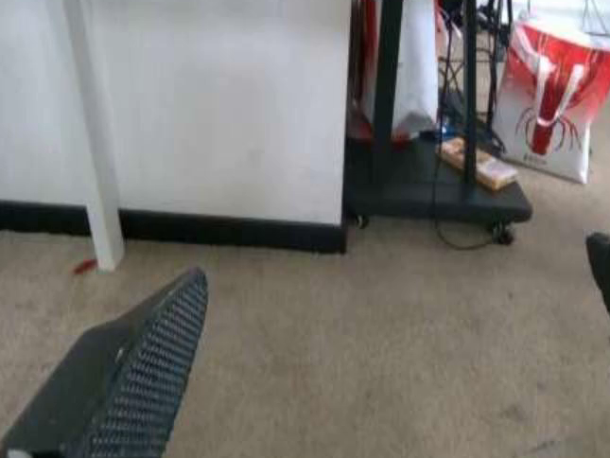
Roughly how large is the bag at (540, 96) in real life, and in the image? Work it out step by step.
Actual size ≈ 25.6 cm
Edges: (500, 87), (597, 110)
Apparent size = √((597 − 500)² + (110 − 87)²) = 100 px
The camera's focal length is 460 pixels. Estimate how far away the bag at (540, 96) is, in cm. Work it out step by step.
Depth = focal length × actual size / apparent size = 460 × 25.6 / 100 = 117.8 cm
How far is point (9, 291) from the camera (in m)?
0.777
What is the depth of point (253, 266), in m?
0.881
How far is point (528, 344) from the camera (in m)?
0.793
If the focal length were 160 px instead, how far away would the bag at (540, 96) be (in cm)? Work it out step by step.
Depth = focal length × actual size / apparent size = 160 × 25.6 / 100 = 41.0 cm
